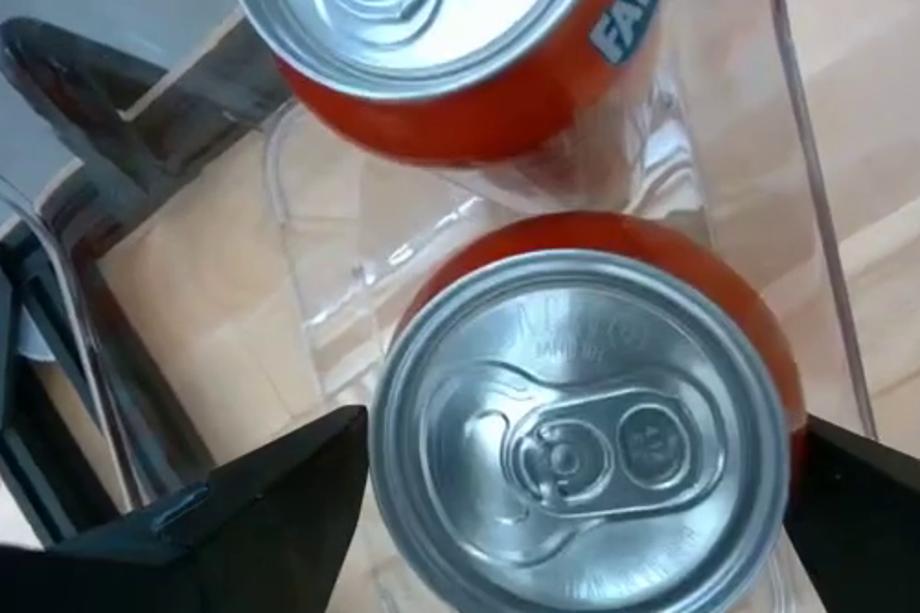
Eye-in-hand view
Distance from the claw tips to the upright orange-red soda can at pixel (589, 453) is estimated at 2.6 cm.
